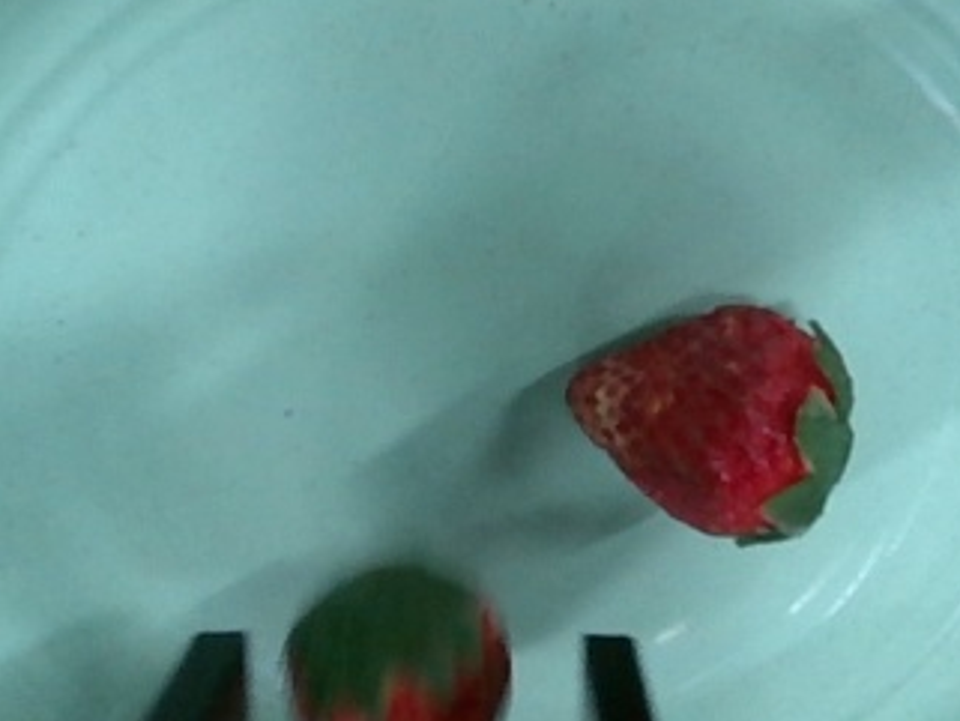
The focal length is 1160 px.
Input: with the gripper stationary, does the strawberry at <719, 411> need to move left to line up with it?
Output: Yes
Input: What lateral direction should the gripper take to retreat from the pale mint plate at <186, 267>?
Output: Right
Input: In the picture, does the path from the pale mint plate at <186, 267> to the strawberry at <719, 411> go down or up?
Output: Down
